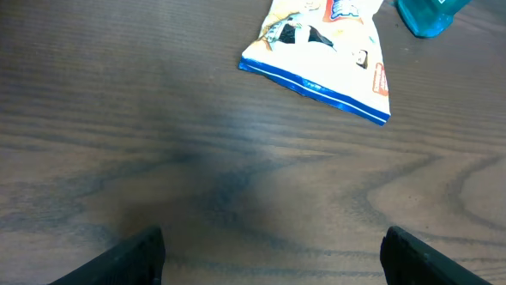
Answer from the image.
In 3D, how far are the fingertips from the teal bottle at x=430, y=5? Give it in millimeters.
331
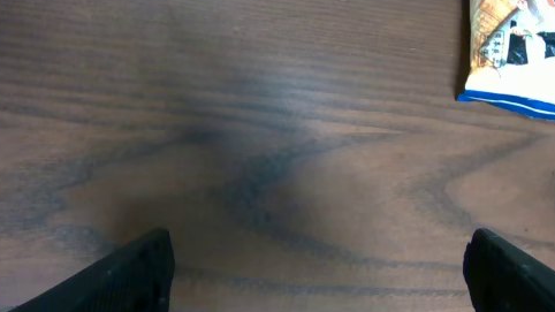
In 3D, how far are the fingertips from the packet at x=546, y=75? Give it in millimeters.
230
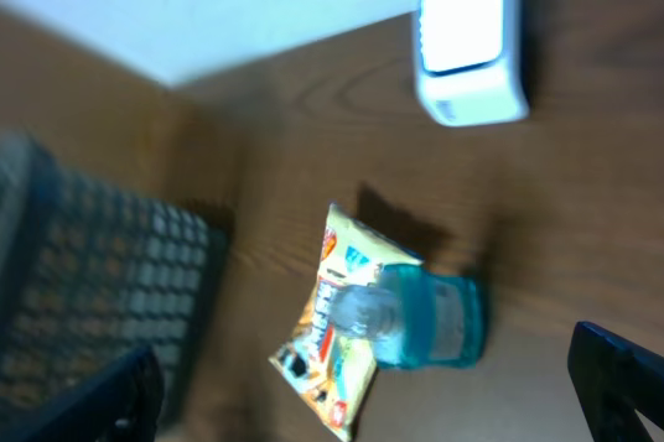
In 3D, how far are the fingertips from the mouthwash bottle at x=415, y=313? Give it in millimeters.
174
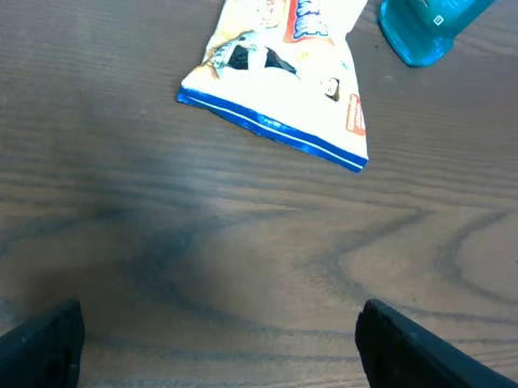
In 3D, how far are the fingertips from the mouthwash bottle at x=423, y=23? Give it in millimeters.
329
